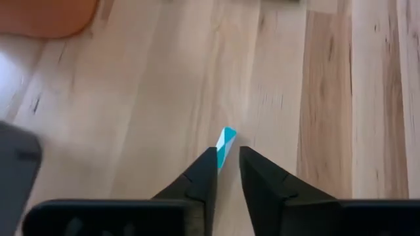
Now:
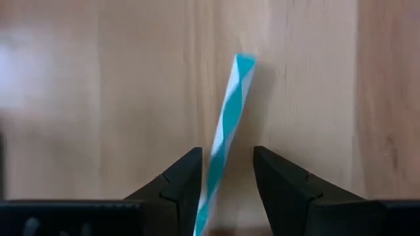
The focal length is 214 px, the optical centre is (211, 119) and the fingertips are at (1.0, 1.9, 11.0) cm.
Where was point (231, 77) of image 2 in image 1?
[219, 141]
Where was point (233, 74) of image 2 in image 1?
[221, 139]
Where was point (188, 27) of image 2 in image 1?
[195, 106]
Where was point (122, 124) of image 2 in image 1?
[136, 160]
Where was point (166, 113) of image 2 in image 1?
[169, 157]
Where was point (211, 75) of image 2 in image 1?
[205, 138]
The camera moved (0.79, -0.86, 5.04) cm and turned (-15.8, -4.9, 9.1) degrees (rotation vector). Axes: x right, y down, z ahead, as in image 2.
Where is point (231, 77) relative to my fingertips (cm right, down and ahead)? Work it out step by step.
Same point in image 1: (219, 141)
Lens distortion: small
With the camera's turn undone = (219, 141) rotated by (15.8, 4.9, -9.1) degrees = (236, 79)
Parallax in x = 236 - 231 = 5 px, too small to triangulate
Estimated depth ≈ 10.1 cm
Right of the camera = (x - centre x) * depth / focal length = (231 - 211) * 10.1 / 214 = 0.9 cm
Down from the camera = (y - centre y) * depth / focal length = (77 - 119) * 10.1 / 214 = -2.0 cm
From the fingertips = (right, down, depth) - fingertips = (0.9, -2.0, 10.1) - (1.0, 1.9, 11.0) = (-0.1, -3.9, -0.9) cm
Between the fingers? no
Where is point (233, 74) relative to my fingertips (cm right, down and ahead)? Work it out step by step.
Same point in image 1: (221, 139)
Lens distortion: small
With the camera's turn undone = (221, 139) rotated by (15.8, 4.9, -9.1) degrees = (238, 76)
Parallax in x = 238 - 233 = 5 px, too small to triangulate
Estimated depth ≈ 10.1 cm
Right of the camera = (x - centre x) * depth / focal length = (233 - 211) * 10.1 / 214 = 1.0 cm
Down from the camera = (y - centre y) * depth / focal length = (74 - 119) * 10.1 / 214 = -2.1 cm
From the fingertips = (right, down, depth) - fingertips = (1.0, -2.1, 10.1) - (1.0, 1.9, 11.0) = (0.0, -4.0, -0.9) cm
Between the fingers? no
